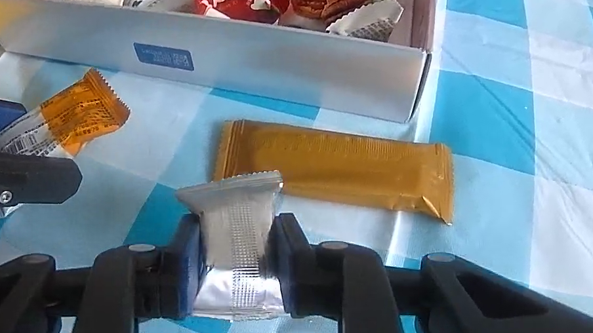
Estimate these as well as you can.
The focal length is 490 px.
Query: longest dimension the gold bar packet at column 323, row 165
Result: 10.6 cm.
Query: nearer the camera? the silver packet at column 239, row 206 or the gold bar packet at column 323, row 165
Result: The silver packet sits closer.
